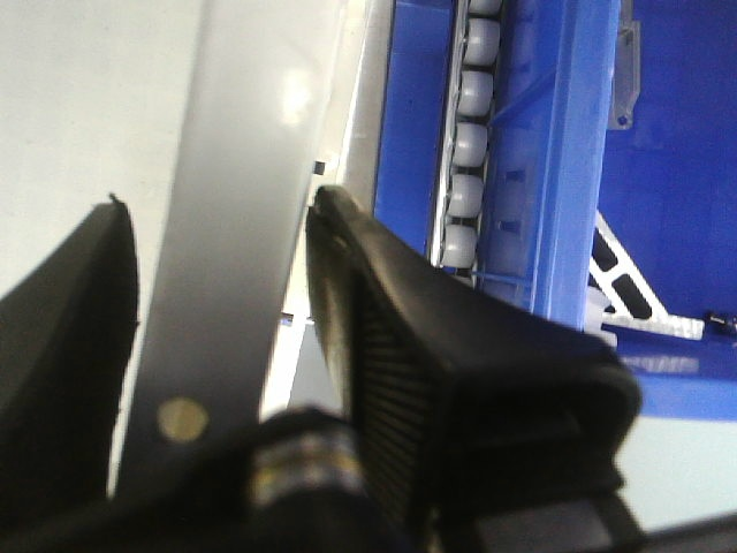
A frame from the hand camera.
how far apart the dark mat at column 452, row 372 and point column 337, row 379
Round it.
I don't see a dark mat.

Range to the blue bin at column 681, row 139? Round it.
Around 43 cm.

